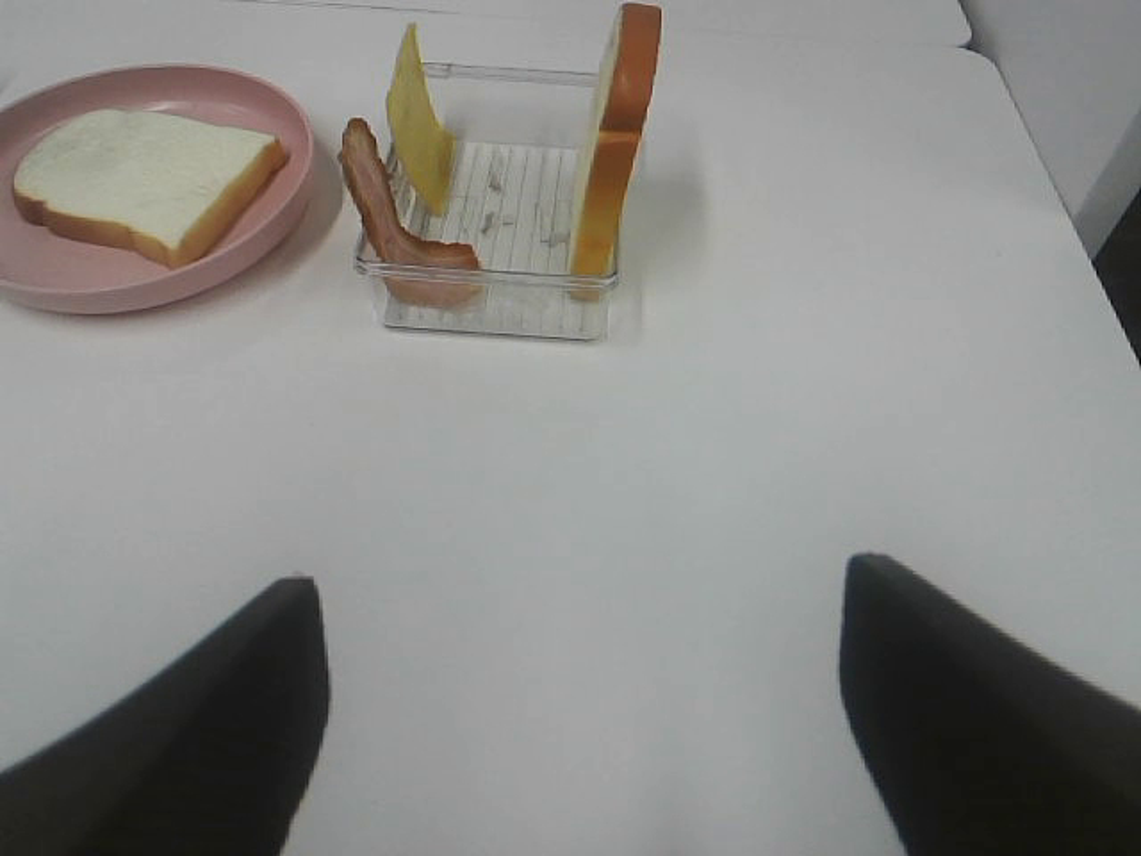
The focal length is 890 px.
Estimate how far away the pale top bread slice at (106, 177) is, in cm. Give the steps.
Actual size: about 13.3 cm
Edges: (22, 161), (246, 205)
Apparent size = sqrt((246 - 22)^2 + (205 - 161)^2) = 228 px
Depth = focal length * actual size / apparent size = 890 * 13.3 / 228 = 51.9 cm
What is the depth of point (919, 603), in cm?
10.2
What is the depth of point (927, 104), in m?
0.63
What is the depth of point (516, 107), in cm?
56.6
